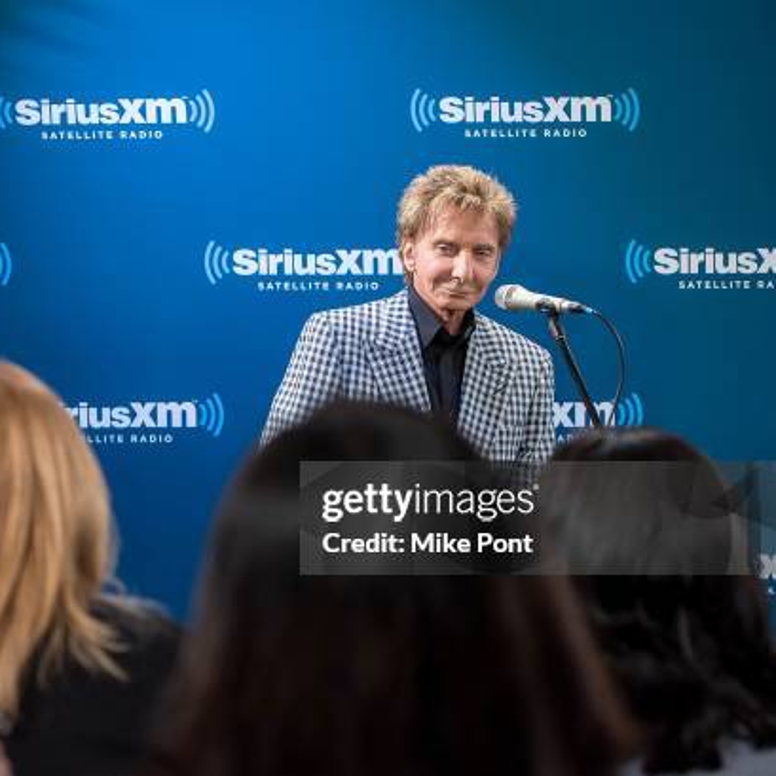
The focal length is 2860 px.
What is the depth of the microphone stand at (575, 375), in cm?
557.0
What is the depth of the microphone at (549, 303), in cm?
581.8
